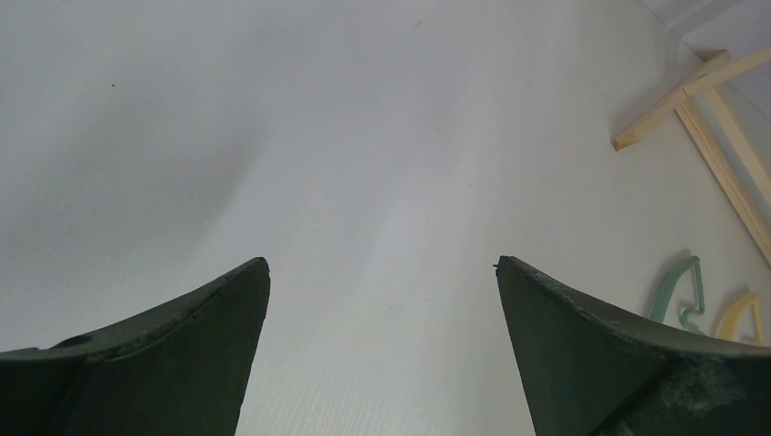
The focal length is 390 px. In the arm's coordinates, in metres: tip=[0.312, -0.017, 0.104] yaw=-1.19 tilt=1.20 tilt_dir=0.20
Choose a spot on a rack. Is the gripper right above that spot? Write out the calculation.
Rack: pixel (673, 104)
Where the gripper would land: (317, 290)
Gap right in the picture ≈ 0.376 m
Gap up in the picture ≈ 0.208 m
Picture right, in the arm's axes = (cos(yaw), sin(yaw)) = (cos(-1.19), sin(-1.19)) = (0.372, -0.928)
Picture up, in the arm's axes = (-sin(yaw), cos(yaw)) = (0.928, 0.372)
Move = gap right × picture right + gap up × picture up = 0.376 × (0.372, -0.928) + 0.208 × (0.928, 0.372) = (0.333, -0.272) m
New position = tip + move = (0.312, -0.017) + (0.333, -0.272) = (0.645, -0.289) m
Distance to move = √(0.333² + (-0.272)²) = 0.430 m
Lined up (within 0.02 m)? 0.430 ≥ 0.02, so no
